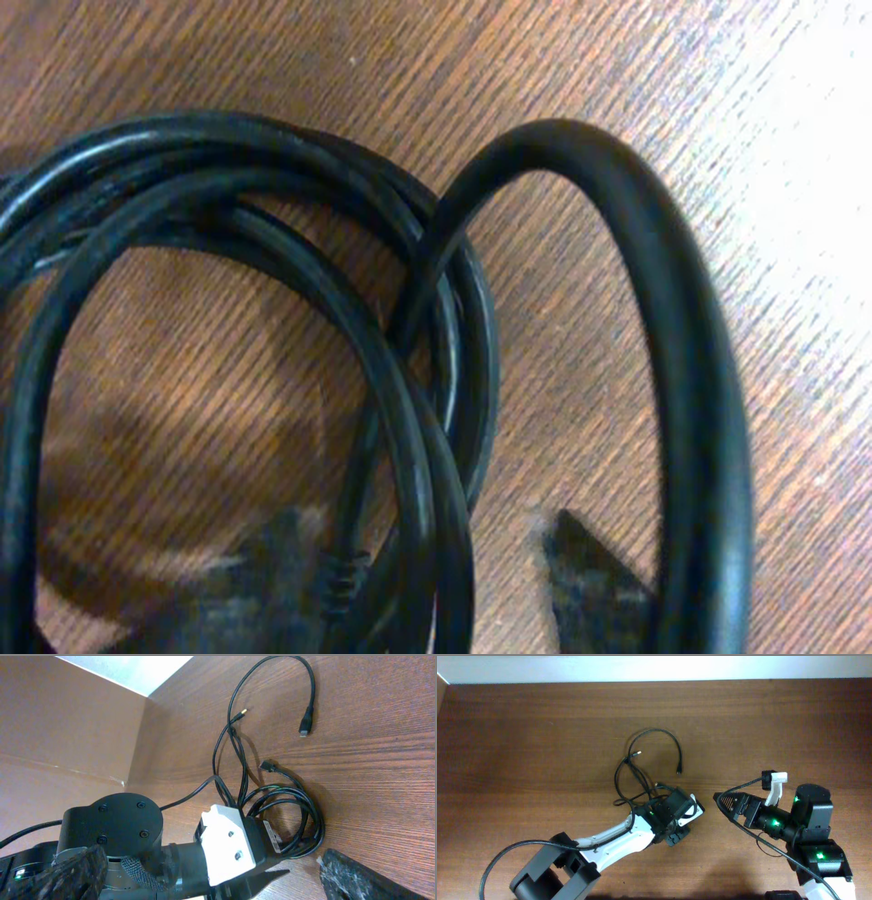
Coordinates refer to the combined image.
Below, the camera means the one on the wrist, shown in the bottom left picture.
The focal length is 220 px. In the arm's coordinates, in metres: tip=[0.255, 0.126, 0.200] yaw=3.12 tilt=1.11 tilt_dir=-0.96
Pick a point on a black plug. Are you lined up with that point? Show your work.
Black plug: at (303, 729)
Where the gripper would land, going straight down: (378, 862)
Gap right in the image ≈ -0.047 m
Gap up in the image ≈ 0.177 m
Image right, in the arm's axes = (cos(yaw), sin(yaw)) = (cos(3.12), sin(3.12)) = (-1.000, 0.022)
Image up, in the arm's axes = (-sin(yaw), cos(yaw)) = (-0.022, -1.000)
Move = gap right × image right + gap up × image up = -0.047 × (-1.000, 0.022) + 0.177 × (-0.022, -1.000) = (0.043, -0.178) m
Goal = tip + move = (0.255, 0.126) + (0.043, -0.178) = (0.298, -0.052) m
Length of the move = √(0.043² + (-0.178)²) = 0.183 m
Lined up (within 0.02 m)? 0.183 ≥ 0.02, so no
